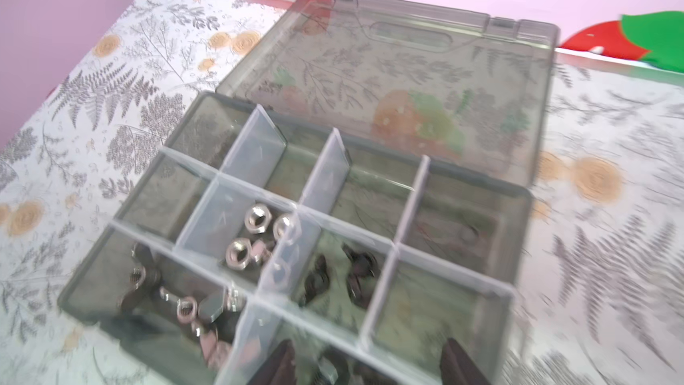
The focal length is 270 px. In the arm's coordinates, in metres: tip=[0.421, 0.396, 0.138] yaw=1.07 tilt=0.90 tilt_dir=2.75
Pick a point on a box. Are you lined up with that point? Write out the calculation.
Box: pixel (506, 313)
Going straight down, the gripper lands at: (385, 344)
Error right in the image ≈ 0.074 m
Error up in the image ≈ 0.017 m
Image right, in the arm's axes = (cos(yaw), sin(yaw)) = (cos(1.07), sin(1.07)) = (0.480, 0.877)
Image up, in the arm's axes = (-sin(yaw), cos(yaw)) = (-0.877, 0.480)
Move = error right * image right + error up * image up = 0.074 * (0.480, 0.877) + 0.017 * (-0.877, 0.480) = (0.021, 0.073) m
Target = tip + move = (0.421, 0.396) + (0.021, 0.073) = (0.442, 0.469) m
Length of the move = sqrt(0.021^2 + 0.073^2) = 0.076 m
Lined up (within 0.02 m)? 0.076 >= 0.02, so no
